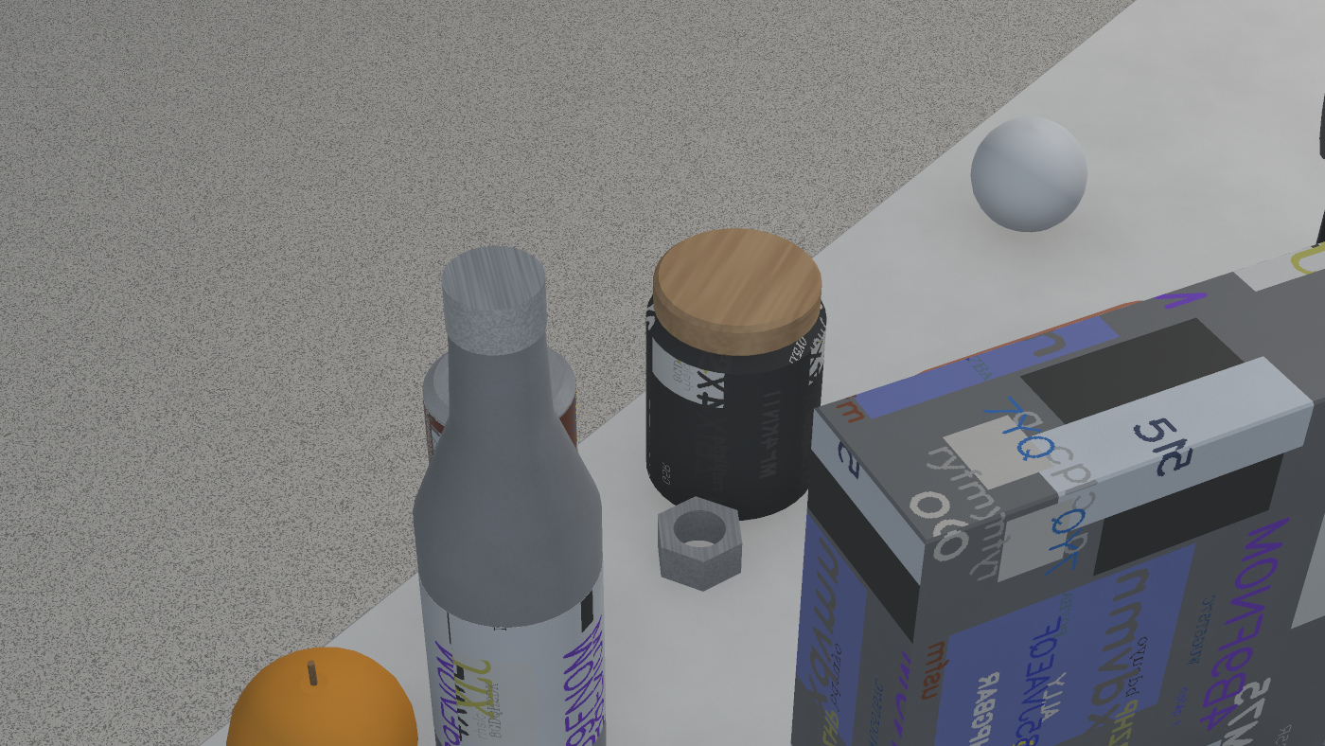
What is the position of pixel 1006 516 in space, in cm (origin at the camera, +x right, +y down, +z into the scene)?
(9.0, 3.7, 54.5)

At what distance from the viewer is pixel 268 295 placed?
194.1cm

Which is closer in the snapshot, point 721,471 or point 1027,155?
point 721,471

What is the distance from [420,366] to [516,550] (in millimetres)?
1240

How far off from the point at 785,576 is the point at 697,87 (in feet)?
4.705

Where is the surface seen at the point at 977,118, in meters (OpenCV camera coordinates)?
(0.327, -0.264, 2.172)

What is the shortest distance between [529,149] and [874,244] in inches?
45.77

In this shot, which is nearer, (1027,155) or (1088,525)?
(1088,525)

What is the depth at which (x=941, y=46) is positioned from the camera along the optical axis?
2.279 metres

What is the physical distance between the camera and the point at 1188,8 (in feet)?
3.831

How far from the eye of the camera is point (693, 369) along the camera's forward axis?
0.802 metres

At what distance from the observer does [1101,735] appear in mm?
635

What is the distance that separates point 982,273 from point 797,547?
20.6 cm

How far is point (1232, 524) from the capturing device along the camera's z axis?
0.597 metres

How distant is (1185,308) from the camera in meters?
0.610

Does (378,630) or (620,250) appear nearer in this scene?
(378,630)

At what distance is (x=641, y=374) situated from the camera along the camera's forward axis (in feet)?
6.097
